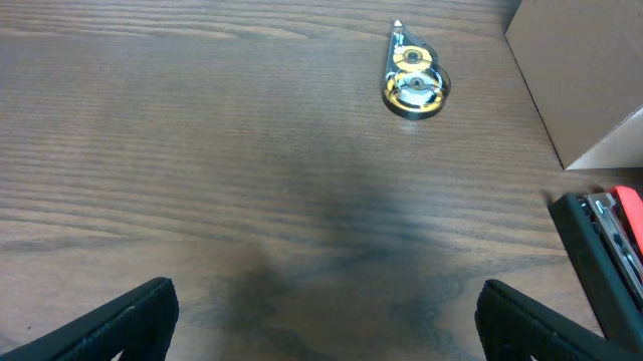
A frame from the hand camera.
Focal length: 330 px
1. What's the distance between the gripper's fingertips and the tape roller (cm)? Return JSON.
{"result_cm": 17.9}
